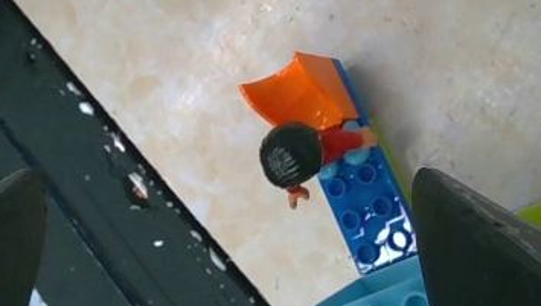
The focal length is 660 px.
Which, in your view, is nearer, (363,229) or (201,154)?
(363,229)

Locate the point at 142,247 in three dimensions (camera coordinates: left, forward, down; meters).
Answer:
(0.075, 0.388, 0.054)

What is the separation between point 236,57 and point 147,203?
102mm

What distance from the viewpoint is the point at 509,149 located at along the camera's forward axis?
11.56 inches

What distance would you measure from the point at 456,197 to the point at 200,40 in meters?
0.260

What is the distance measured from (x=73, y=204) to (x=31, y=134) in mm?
57

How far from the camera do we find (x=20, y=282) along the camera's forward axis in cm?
13.1

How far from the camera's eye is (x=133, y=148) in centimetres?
39.1

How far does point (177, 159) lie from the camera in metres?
0.375

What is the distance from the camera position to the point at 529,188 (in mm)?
291

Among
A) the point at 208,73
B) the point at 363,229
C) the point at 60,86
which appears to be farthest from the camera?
the point at 60,86

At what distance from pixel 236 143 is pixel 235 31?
0.200 ft

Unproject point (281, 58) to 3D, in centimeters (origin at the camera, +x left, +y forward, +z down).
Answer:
(-0.5, 34.2, -4.9)

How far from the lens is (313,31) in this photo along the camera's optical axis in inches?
13.09

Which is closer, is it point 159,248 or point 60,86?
point 159,248

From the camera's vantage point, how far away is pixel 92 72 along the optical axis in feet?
1.315

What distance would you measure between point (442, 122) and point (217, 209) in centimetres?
13.1

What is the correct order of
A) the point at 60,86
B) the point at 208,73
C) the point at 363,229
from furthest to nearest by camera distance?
the point at 60,86 > the point at 208,73 > the point at 363,229

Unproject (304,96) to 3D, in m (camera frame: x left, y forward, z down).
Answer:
(-0.014, 0.286, -0.025)

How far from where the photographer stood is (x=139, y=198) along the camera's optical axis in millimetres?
388

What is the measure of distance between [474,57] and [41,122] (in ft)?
0.885

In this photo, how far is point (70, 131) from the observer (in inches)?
16.10
